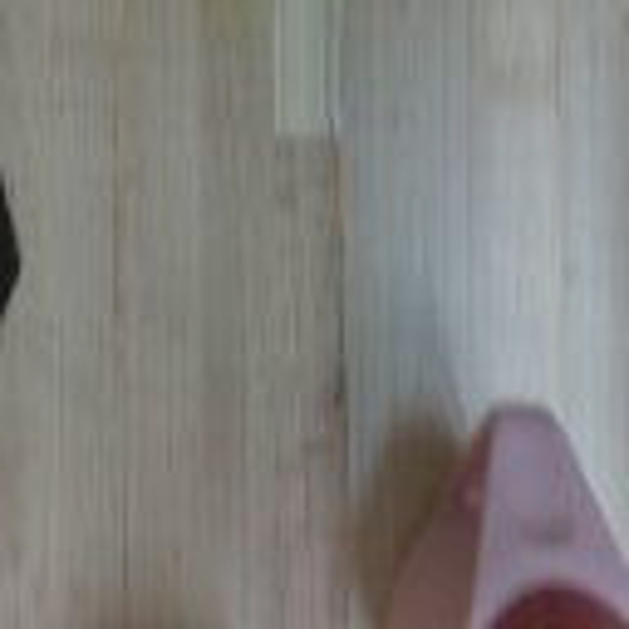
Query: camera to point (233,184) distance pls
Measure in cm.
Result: 26.9 centimeters.
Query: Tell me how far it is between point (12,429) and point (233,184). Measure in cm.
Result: 12.5 centimeters.
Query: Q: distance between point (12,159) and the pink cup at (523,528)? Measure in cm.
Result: 23.4 centimeters.
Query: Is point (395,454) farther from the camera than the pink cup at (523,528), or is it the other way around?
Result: Point (395,454).
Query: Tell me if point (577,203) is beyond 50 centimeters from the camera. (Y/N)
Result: N.
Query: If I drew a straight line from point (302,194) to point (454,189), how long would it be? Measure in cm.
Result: 6.8 centimeters.
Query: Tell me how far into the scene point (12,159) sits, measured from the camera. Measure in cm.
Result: 26.8 centimeters.
